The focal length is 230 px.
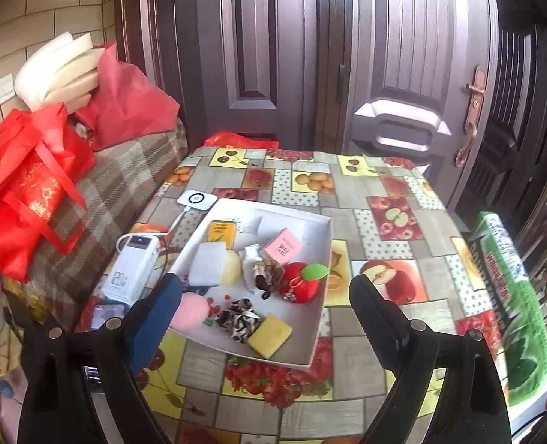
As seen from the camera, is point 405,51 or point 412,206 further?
point 405,51

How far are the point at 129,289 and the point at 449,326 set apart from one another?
1.922ft

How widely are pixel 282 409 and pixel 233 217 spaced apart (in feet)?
1.316

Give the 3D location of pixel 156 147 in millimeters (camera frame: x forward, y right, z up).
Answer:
(635, -369, 236)

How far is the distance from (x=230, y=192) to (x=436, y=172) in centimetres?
103.4

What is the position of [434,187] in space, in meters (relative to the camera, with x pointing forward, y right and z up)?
(1.009, 0.862, 0.181)

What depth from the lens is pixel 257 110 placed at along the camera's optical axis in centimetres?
91.9

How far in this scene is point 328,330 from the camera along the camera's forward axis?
0.333 meters

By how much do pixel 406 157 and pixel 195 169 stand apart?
3.050ft

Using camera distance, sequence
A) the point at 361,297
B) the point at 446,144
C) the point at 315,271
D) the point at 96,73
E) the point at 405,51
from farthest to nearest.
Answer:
1. the point at 446,144
2. the point at 405,51
3. the point at 96,73
4. the point at 315,271
5. the point at 361,297

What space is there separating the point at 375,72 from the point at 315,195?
633 millimetres

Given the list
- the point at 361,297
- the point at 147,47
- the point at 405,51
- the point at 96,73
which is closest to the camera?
the point at 361,297

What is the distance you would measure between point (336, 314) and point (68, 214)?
59.9 cm

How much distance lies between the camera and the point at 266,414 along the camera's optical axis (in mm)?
232

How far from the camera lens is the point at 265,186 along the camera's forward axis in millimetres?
614

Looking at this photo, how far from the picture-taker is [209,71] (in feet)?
2.668

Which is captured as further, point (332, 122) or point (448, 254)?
point (332, 122)

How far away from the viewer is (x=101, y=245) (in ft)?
1.613

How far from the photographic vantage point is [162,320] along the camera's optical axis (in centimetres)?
8.6

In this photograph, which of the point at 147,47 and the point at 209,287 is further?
the point at 147,47

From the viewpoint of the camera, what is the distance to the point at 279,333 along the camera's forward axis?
30.1cm

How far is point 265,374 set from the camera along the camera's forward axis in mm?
279

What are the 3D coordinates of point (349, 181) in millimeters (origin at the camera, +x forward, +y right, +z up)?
(645, 223, 116)
